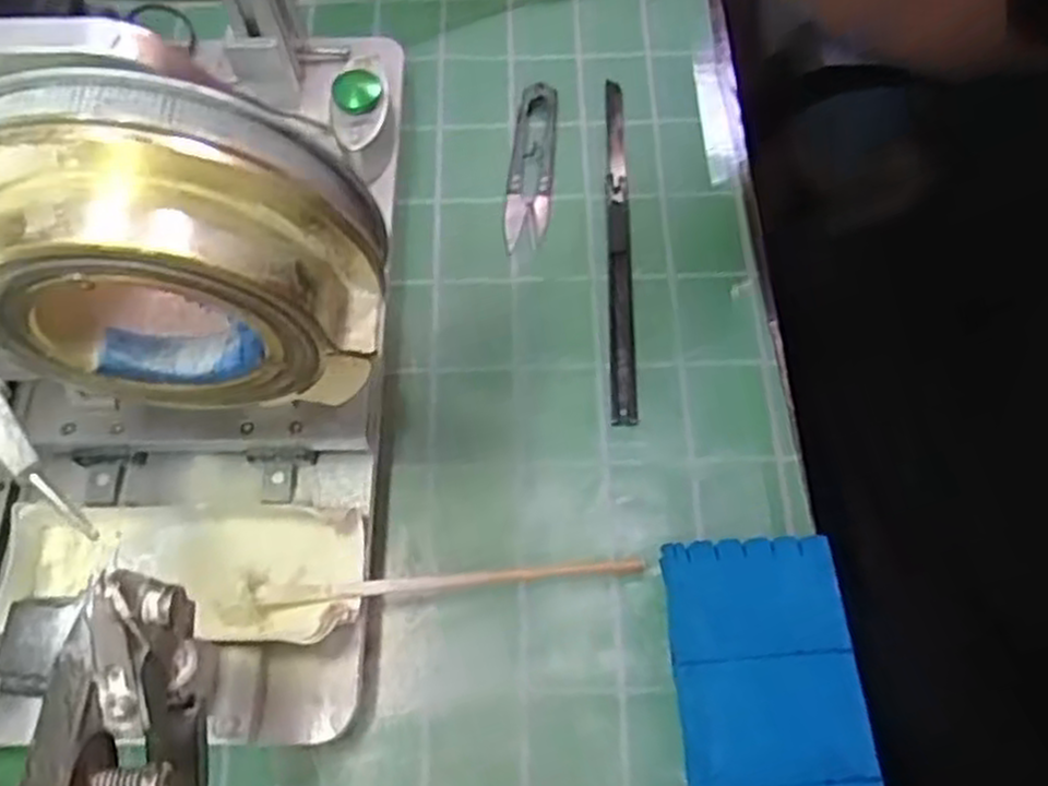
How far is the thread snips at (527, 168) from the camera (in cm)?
43.7
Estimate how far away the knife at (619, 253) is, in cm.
41.6
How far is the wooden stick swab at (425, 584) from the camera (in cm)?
33.2
